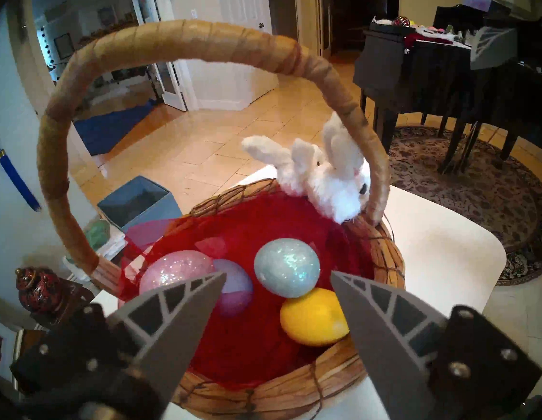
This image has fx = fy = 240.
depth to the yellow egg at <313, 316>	5.8 in
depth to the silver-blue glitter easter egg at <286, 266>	5.8 in
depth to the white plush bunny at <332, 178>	7.6 in
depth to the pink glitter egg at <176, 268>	5.5 in
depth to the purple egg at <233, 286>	6.6 in
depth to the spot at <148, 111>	136.6 in
